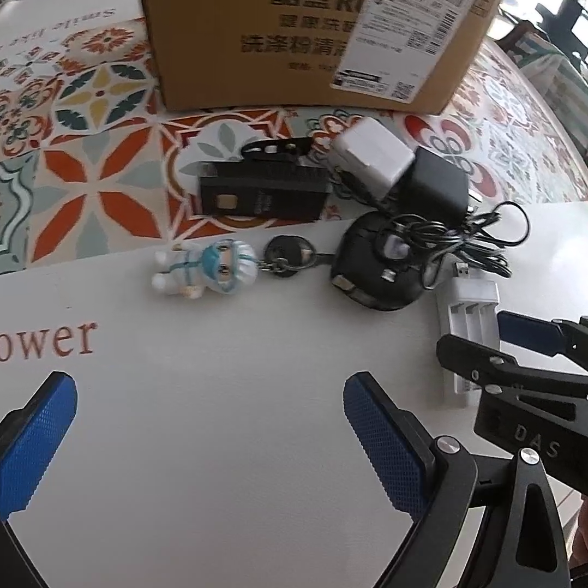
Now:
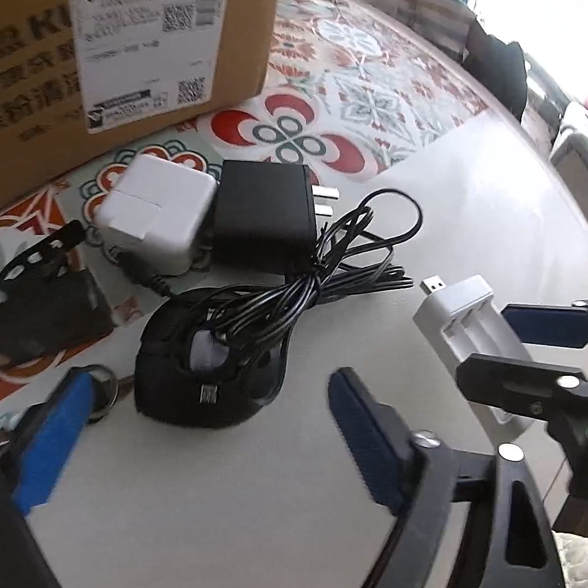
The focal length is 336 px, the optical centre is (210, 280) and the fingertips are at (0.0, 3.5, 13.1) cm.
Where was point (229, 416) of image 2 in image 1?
[382, 301]
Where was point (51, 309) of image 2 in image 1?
[296, 183]
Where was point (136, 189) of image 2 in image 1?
[366, 135]
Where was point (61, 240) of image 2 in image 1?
[295, 145]
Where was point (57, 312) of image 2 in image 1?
[300, 187]
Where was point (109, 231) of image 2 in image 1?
[342, 153]
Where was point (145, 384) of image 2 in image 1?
[351, 254]
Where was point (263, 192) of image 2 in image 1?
[443, 175]
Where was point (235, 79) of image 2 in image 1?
[430, 97]
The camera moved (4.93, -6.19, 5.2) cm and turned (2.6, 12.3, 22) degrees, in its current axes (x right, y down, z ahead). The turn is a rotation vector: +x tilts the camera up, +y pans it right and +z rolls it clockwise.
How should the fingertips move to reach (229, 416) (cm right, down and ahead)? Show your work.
Match in image 1: (382, 301)
Lens distortion: too large to triangulate
Estimated depth ≈ 11.3 cm
Right of the camera ≈ 0.7 cm
Down from the camera ≈ 4.8 cm
From the fingertips = (right, down, depth) − fingertips = (0.7, 4.8, 11.3) − (0.0, 3.5, 13.1) = (0.7, 1.3, -1.8) cm
Between the fingers? yes
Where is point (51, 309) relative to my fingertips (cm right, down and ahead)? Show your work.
Match in image 1: (296, 183)
Lens distortion: too large to triangulate
Estimated depth ≈ 11.9 cm
Right of the camera ≈ -6.1 cm
Down from the camera ≈ 1.1 cm
From the fingertips = (right, down, depth) − fingertips = (-6.1, 1.1, 11.9) − (0.0, 3.5, 13.1) = (-6.1, -2.4, -1.2) cm
Between the fingers? no
